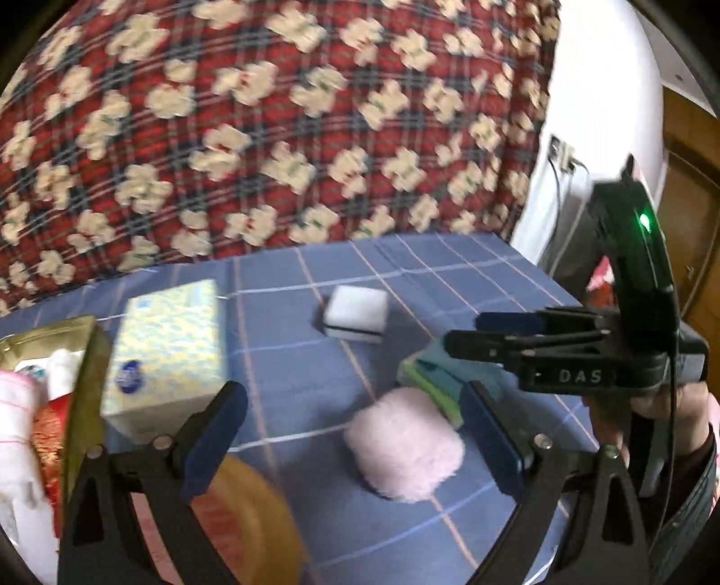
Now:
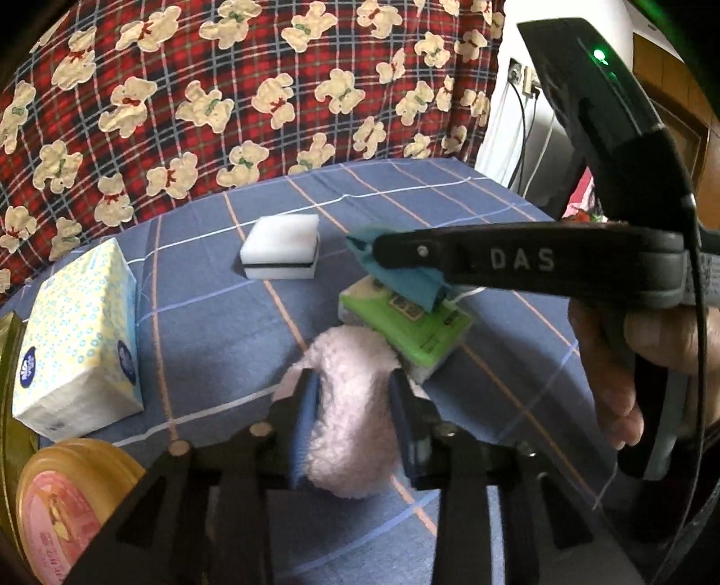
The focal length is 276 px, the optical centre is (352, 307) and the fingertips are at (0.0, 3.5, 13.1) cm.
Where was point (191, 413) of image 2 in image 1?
[281, 436]
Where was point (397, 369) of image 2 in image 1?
[441, 422]
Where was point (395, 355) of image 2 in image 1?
[439, 411]
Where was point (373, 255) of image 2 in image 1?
[442, 345]
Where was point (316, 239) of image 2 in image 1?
[387, 314]
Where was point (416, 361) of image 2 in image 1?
[453, 416]
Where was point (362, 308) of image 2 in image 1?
[419, 375]
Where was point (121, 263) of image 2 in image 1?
[217, 302]
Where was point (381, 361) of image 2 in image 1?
[429, 415]
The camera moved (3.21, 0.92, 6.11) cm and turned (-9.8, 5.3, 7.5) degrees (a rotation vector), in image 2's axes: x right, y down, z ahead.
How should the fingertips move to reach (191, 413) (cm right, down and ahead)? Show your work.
In image 1: (281, 436)
Lens distortion: too large to triangulate
Depth by eye ≈ 12.4 cm
Right of the camera ≈ -8.8 cm
Down from the camera ≈ 5.8 cm
From the fingertips = (right, down, depth) − fingertips = (-8.8, 5.8, 12.4) − (0.0, 3.5, 13.1) = (-8.8, 2.3, -0.7) cm
Between the fingers? no
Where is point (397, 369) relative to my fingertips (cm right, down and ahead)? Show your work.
In image 1: (441, 422)
Lens distortion: too large to triangulate
Depth by eye ≈ 11.6 cm
Right of the camera = (x − centre x) × depth ÷ focal length = (397 − 352) × 11.6 ÷ 276 = 1.9 cm
Down from the camera = (y − centre y) × depth ÷ focal length = (369 − 307) × 11.6 ÷ 276 = 2.6 cm
From the fingertips = (right, down, depth) − fingertips = (1.9, 2.6, 11.6) − (0.0, 3.5, 13.1) = (1.9, -0.9, -1.5) cm
Between the fingers? maybe
